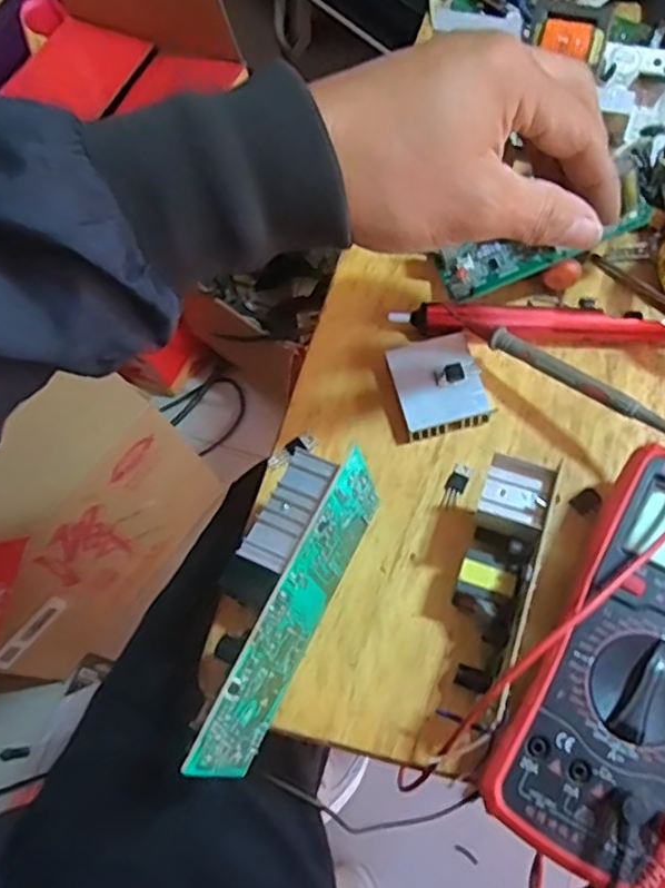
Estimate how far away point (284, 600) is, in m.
0.297
